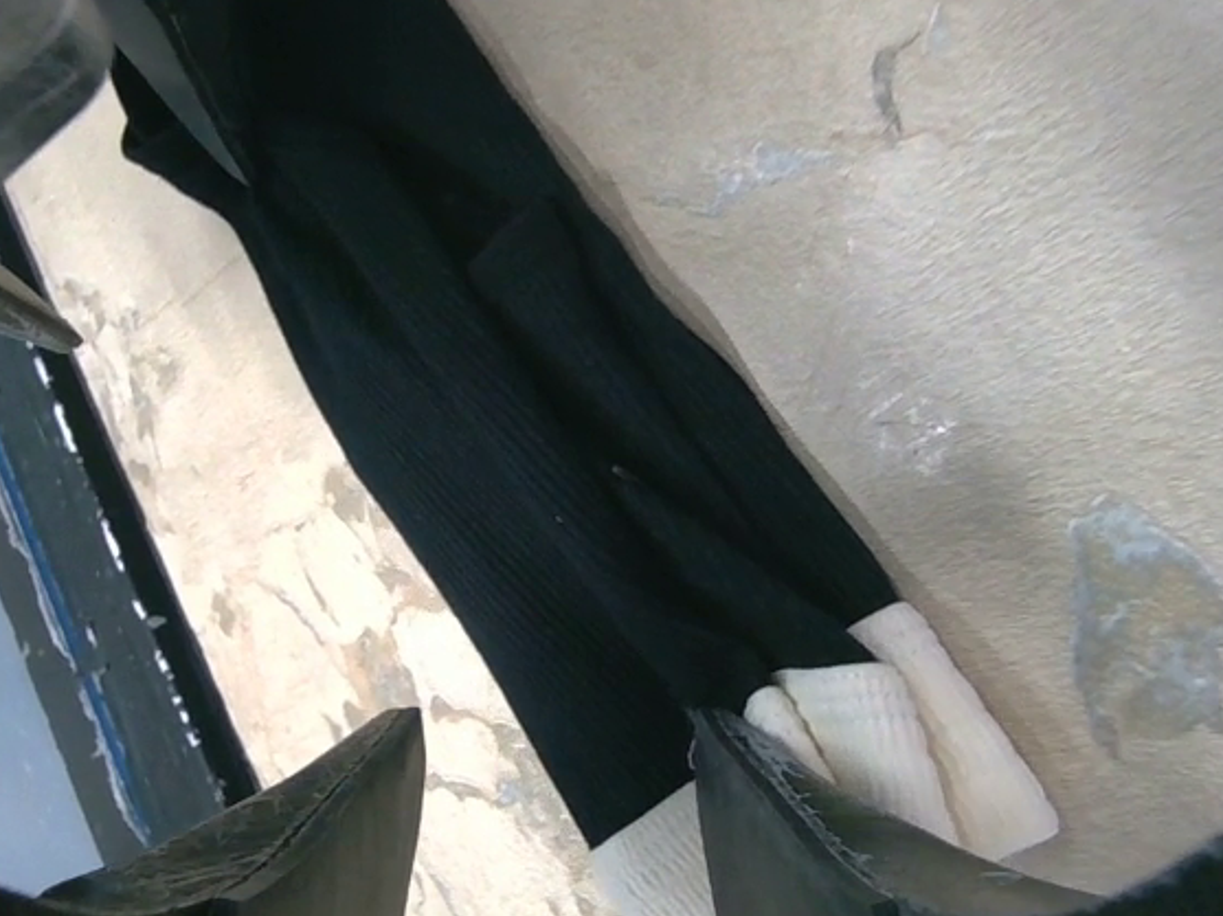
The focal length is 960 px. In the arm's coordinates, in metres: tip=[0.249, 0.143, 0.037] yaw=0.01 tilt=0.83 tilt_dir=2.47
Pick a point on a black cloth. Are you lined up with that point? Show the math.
Black cloth: pixel (651, 565)
Going straight down, the gripper lands at: (642, 672)
Offset right in the picture: about -0.001 m
Offset up in the picture: about 0.019 m
Picture right, in the arm's axes = (cos(yaw), sin(yaw)) = (cos(0.01), sin(0.01)) = (1.000, 0.010)
Picture up, in the arm's axes = (-sin(yaw), cos(yaw)) = (-0.010, 1.000)
Move = offset right * picture right + offset up * picture up = -0.001 * (1.000, 0.010) + 0.019 * (-0.010, 1.000) = (-0.001, 0.019) m
Target = tip + move = (0.249, 0.143) + (-0.001, 0.019) = (0.248, 0.162) m
Length of the move = sqrt((-0.001)^2 + 0.019^2) = 0.019 m
Lined up (within 0.02 m)? 0.019 < 0.02, so yes
